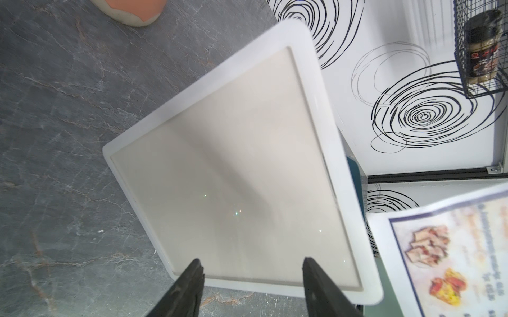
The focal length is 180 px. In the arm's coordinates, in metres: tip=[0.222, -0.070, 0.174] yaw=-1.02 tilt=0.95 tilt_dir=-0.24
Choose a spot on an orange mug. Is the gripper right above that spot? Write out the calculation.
Orange mug: pixel (133, 12)
Where the gripper would land: (168, 225)
Error right in the picture ~ -0.042 m
Error up in the picture ~ 0.218 m
Picture right, in the arm's axes = (cos(yaw), sin(yaw)) = (cos(-1.02), sin(-1.02)) = (0.523, -0.852)
Picture up, in the arm's axes = (-sin(yaw), cos(yaw)) = (0.852, 0.523)
Move = error right * picture right + error up * picture up = -0.042 * (0.523, -0.852) + 0.218 * (0.852, 0.523) = (0.164, 0.150) m
New position = tip + move = (0.222, -0.070) + (0.164, 0.150) = (0.386, 0.080) m
Distance to move = sqrt(0.164**2 + 0.150**2) = 0.222 m
Lined up (within 0.02 m)? 0.222 >= 0.02, so no
